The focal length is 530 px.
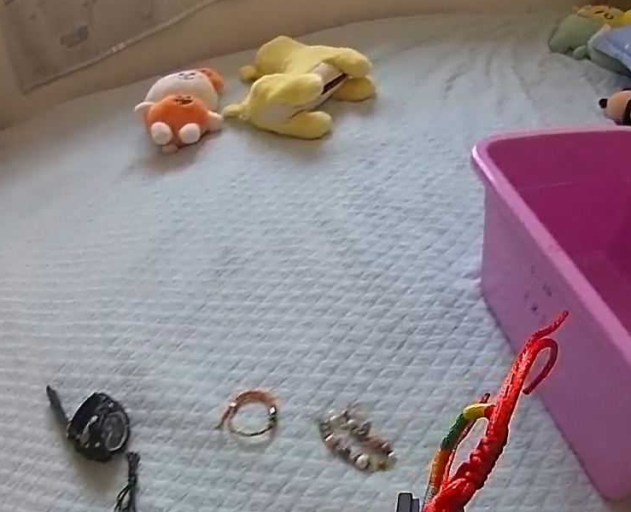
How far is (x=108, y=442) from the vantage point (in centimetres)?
47.6

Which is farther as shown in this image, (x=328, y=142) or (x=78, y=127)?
(x=78, y=127)

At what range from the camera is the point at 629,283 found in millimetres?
571

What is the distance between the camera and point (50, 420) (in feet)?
1.72

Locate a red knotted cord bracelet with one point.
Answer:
(481, 447)

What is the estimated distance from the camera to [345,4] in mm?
1243

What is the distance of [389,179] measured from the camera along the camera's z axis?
757 mm

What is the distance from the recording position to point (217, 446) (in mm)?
474

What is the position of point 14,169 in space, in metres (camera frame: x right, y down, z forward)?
(-0.638, -0.214, 0.966)

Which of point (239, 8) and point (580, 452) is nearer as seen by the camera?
point (580, 452)

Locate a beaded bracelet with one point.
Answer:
(357,443)

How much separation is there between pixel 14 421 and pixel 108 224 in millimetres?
330

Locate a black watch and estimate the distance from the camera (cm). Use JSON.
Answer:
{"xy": [101, 426], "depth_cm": 46.6}

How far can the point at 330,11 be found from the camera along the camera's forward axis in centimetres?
124.6

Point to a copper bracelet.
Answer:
(250, 413)

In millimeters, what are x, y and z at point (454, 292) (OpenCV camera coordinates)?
(159, 40, 584)

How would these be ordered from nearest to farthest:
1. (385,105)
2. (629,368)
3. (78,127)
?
(629,368) < (385,105) < (78,127)

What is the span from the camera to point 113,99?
1.11 metres

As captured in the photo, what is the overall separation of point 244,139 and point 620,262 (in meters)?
0.62

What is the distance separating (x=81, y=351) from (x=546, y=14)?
1439mm

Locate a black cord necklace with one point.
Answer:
(131,507)

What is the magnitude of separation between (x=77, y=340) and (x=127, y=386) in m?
0.12
